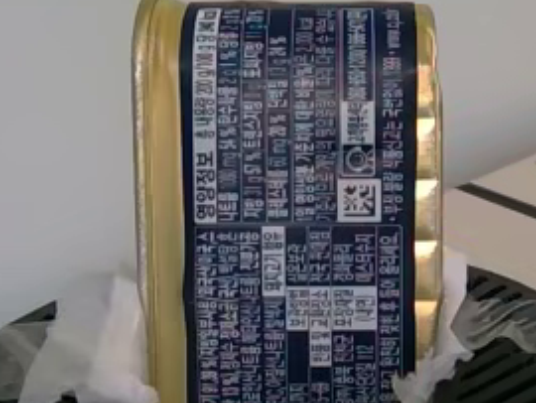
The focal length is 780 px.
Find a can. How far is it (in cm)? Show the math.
Location: (292, 120)
Edges: (137, 255), (441, 255)
Apparent span = 441 − 137 = 304 px
Physical span ≈ 4.5 cm
Depth = focal length × physical span ÷ apparent span = 780 × 4.5 ÷ 304 = 11.5 cm
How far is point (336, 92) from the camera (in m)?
0.11
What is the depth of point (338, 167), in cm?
11.3
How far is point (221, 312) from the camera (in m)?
0.12
